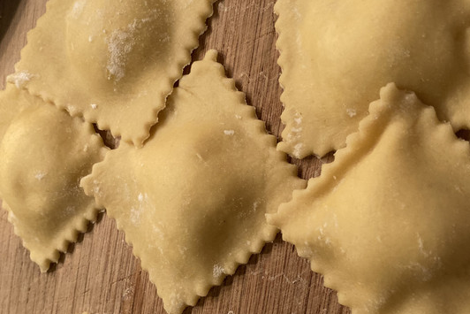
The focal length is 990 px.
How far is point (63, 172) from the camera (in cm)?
29.6
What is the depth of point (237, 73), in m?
0.276
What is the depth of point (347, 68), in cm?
25.0
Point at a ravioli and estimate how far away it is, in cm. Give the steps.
Pixel: (196, 187)
Edge pixels: (166, 310), (214, 51)
Span in the image = √((214 − 166)² + (310 − 51)²) = 263 px
Physical span ≈ 7.2 cm
Depth = focal length × physical span / span in the image = 990 × 7.2 / 263 = 27.1 cm
